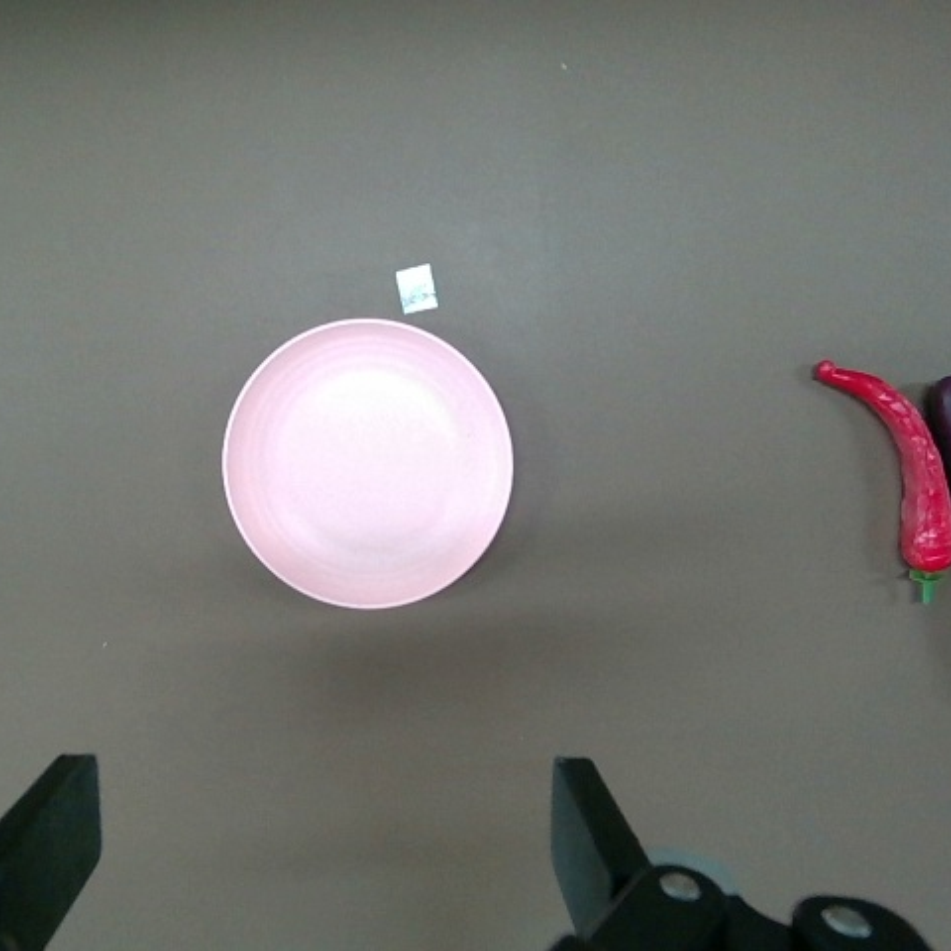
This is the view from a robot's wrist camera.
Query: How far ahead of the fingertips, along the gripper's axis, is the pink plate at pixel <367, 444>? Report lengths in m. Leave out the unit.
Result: 0.379
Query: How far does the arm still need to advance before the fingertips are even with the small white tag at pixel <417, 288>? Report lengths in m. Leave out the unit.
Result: 0.382
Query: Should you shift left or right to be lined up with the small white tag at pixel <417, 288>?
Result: right
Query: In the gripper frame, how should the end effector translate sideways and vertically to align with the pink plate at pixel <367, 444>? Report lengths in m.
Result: right by 0.003, up by 0.057
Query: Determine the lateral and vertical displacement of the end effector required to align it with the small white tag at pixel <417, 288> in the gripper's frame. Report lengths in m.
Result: right by 0.037, up by 0.165
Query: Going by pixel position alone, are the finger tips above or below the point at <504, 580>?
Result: below
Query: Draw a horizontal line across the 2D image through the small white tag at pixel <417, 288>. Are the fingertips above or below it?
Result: below
